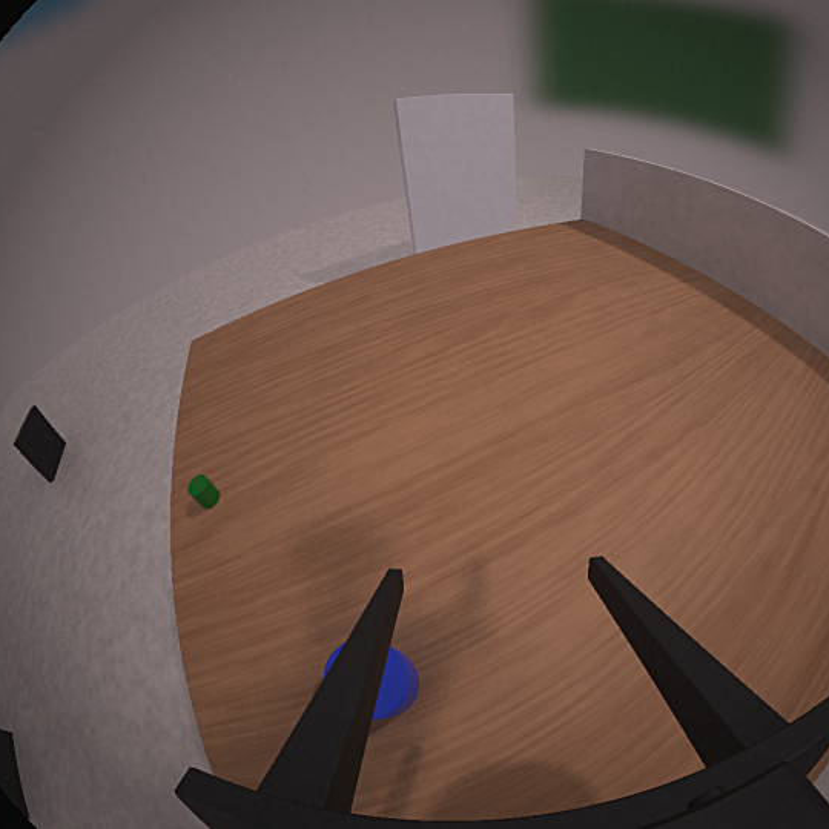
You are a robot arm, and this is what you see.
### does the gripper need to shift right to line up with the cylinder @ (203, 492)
no

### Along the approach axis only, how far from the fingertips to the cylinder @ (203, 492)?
15.4 cm

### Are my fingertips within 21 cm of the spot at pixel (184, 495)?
no

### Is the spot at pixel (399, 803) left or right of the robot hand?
left

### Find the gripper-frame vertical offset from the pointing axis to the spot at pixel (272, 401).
up: 4.5 cm

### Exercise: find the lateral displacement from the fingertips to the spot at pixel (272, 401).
left: 21.3 cm

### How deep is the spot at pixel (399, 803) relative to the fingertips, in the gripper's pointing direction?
0.6 cm

